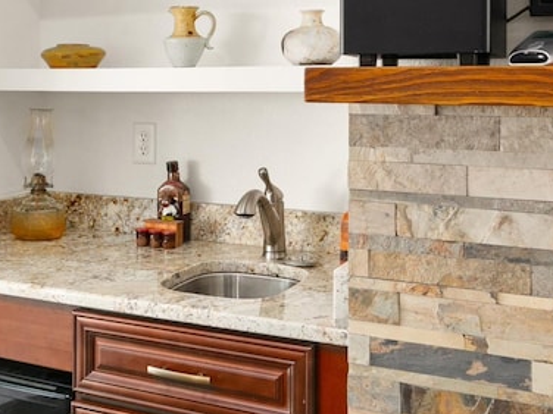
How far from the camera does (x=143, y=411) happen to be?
5.81 ft

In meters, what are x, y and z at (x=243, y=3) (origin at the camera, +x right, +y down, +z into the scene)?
(-0.09, -0.55, 2.32)

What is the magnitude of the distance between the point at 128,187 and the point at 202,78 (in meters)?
0.59

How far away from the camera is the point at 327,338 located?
1.58 meters

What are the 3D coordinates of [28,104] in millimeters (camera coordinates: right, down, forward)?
(-750, -309, 2592)

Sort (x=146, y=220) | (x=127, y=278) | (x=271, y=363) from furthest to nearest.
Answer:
(x=146, y=220) → (x=127, y=278) → (x=271, y=363)

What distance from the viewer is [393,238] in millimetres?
1496

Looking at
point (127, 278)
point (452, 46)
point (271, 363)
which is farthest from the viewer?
point (127, 278)

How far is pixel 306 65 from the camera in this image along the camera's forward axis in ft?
6.44

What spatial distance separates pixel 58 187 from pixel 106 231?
8.9 inches

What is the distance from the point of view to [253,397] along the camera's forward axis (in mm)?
1653

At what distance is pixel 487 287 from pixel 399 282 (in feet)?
0.50

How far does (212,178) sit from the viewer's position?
2392 millimetres

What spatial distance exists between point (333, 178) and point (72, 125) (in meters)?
0.86

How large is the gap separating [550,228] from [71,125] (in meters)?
1.63

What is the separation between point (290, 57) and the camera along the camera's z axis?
6.50ft

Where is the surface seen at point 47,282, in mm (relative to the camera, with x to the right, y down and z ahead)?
(-509, 169, 1897)

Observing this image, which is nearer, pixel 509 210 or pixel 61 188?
pixel 509 210

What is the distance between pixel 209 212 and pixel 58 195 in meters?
0.52

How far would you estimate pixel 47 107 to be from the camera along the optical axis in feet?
8.55

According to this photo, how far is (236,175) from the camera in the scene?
2.36 metres

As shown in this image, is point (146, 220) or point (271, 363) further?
point (146, 220)

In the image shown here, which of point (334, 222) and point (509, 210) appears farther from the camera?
point (334, 222)
